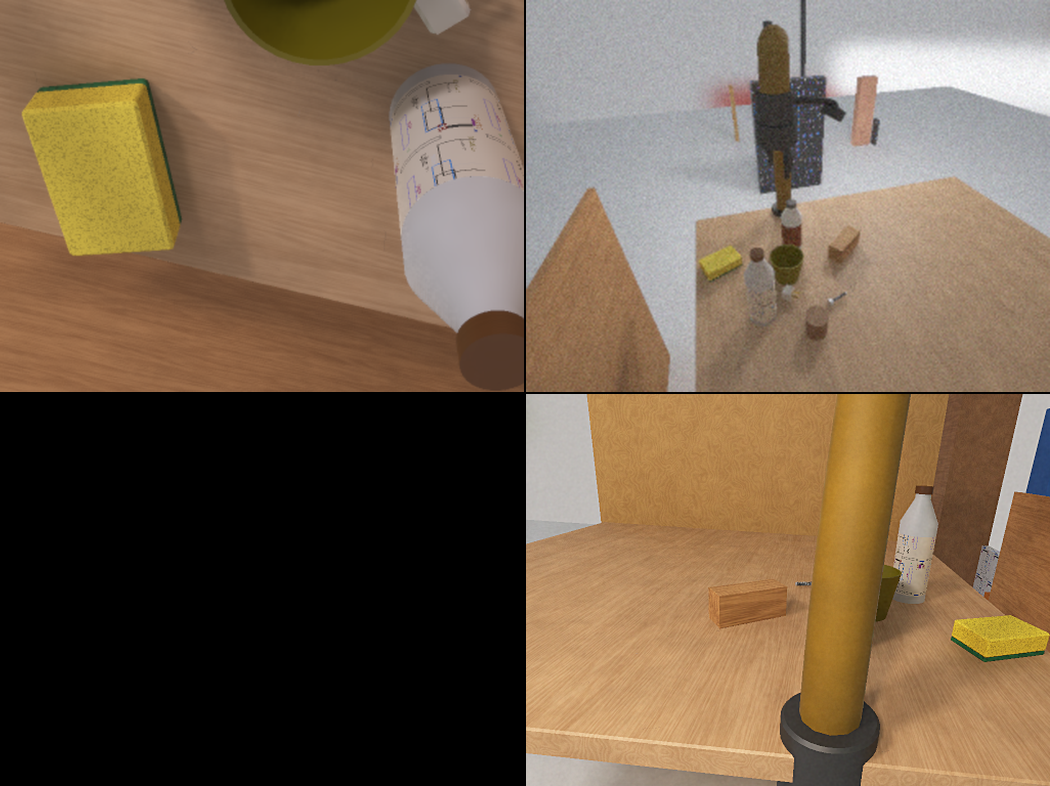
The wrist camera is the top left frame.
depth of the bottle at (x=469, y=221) approximately 12.9 inches
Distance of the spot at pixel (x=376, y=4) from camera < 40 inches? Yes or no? yes
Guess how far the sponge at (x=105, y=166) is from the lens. approximately 18.5 inches
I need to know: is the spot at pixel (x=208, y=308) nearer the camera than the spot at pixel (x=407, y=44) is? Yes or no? no
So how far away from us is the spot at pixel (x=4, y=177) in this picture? approximately 20.4 inches
